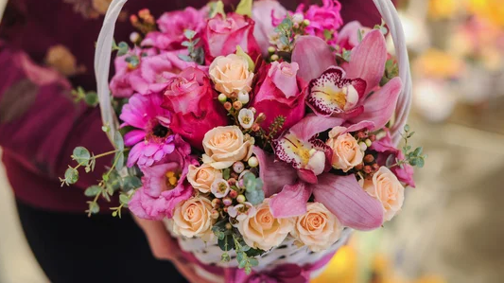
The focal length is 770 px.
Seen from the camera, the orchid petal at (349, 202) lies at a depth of 64.6 centimetres.
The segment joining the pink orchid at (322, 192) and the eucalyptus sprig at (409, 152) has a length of 9.1 centimetres.
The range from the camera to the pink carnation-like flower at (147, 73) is 71.3 centimetres.
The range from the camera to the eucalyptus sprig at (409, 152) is 68.4 centimetres.
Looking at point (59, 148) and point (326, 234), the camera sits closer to point (326, 234).
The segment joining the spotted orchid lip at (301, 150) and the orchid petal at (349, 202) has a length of 5.9 centimetres.
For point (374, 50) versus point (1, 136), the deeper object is point (1, 136).
